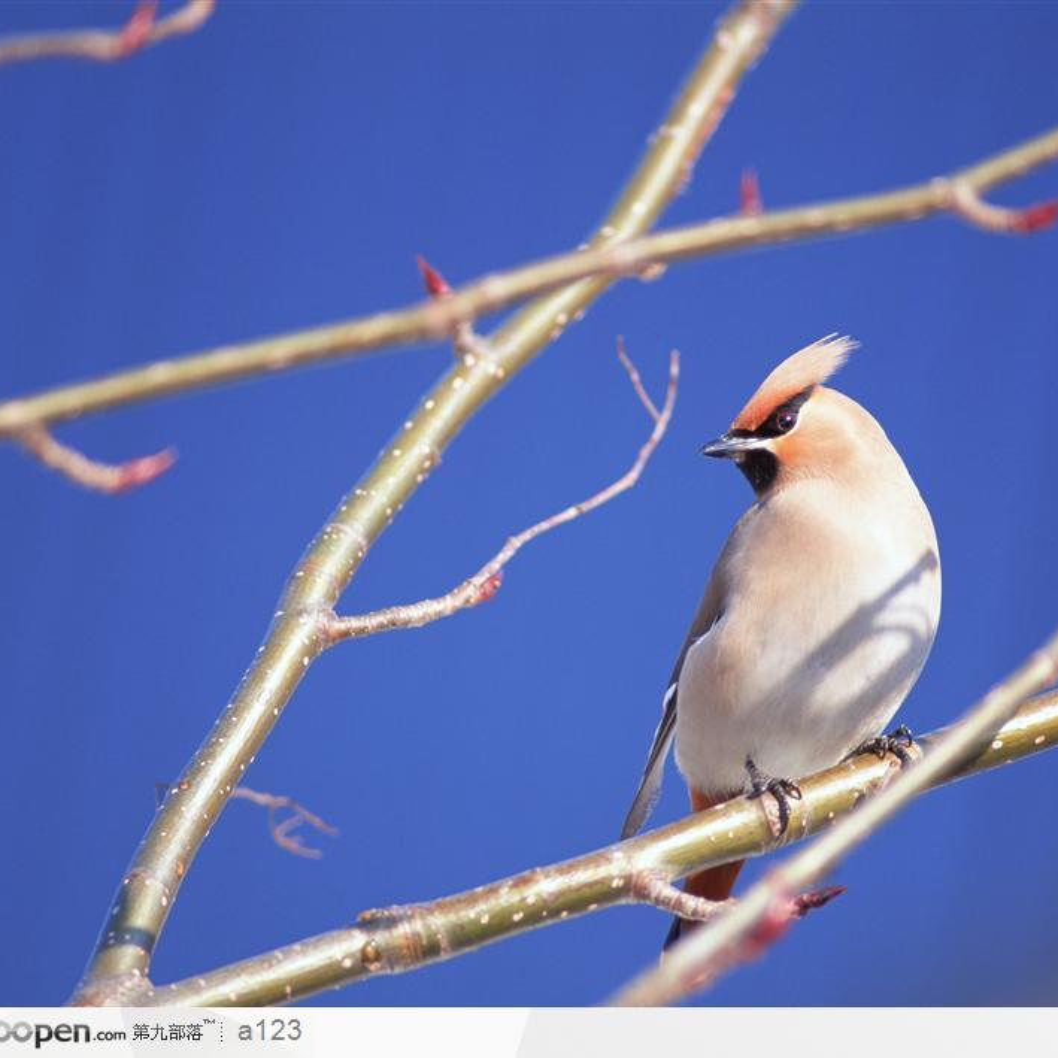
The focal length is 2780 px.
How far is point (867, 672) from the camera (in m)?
0.958
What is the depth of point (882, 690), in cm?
96.0
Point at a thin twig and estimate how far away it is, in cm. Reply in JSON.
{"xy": [518, 540], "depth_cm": 76.3}
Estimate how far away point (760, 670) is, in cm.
98.3
